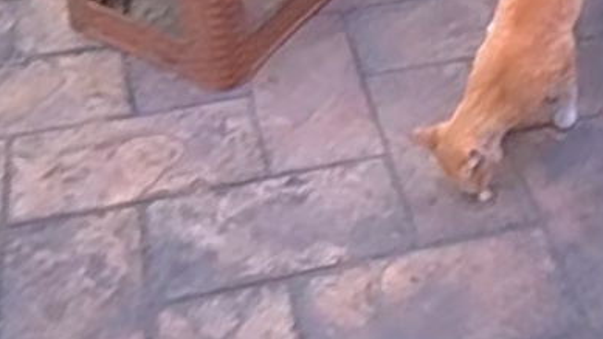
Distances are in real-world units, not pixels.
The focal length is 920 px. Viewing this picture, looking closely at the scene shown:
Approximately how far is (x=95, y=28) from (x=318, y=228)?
0.559 metres

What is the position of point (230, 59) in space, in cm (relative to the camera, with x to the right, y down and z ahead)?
(-11.3, -17.9, 152.6)

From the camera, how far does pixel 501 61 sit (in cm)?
122.6

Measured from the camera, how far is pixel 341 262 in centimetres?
126.9

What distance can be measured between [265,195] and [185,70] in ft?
0.965

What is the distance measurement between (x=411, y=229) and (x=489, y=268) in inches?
4.76

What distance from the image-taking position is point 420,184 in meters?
1.335

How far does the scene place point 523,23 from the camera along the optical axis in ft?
4.041

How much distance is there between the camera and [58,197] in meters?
1.400

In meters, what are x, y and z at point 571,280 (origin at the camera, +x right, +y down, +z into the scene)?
(0.360, 0.151, 1.216)

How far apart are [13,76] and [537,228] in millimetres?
889

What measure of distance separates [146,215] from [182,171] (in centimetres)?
9.1

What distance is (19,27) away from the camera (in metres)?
1.687

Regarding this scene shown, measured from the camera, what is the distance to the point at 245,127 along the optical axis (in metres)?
1.460

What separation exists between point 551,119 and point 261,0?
61.8 cm

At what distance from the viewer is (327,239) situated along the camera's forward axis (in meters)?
1.293

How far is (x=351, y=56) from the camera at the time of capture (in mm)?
1582

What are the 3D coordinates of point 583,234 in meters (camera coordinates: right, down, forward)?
(0.395, 0.094, 1.270)
